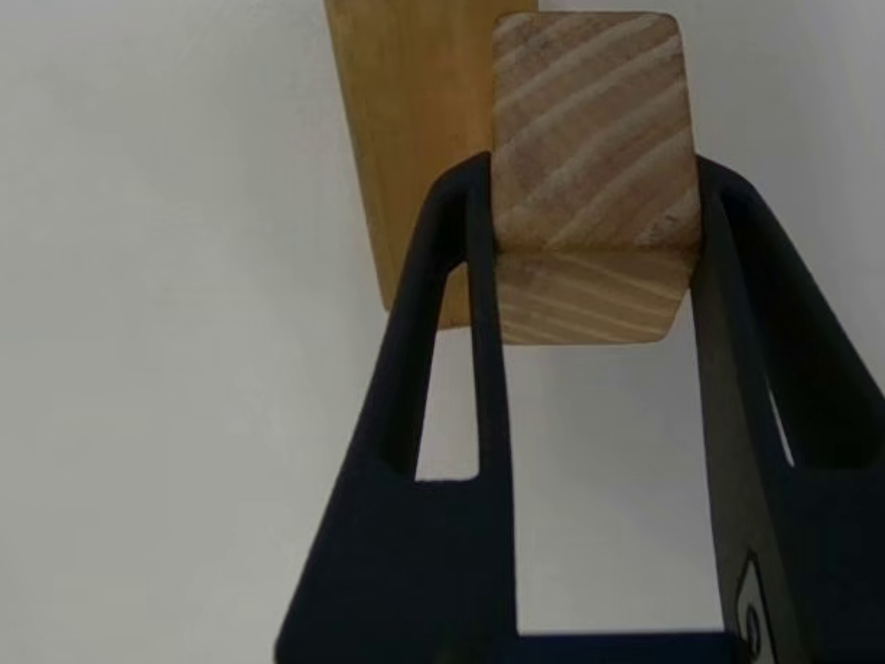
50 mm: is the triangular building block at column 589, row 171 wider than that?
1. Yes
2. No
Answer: 2. No
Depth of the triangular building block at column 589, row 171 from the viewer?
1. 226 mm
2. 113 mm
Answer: 2. 113 mm
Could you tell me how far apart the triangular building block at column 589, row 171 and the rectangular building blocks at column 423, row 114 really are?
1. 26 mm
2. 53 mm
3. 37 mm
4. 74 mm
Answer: 2. 53 mm
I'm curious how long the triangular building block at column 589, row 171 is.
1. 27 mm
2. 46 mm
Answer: 2. 46 mm
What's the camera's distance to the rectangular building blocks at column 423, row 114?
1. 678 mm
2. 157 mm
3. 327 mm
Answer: 2. 157 mm
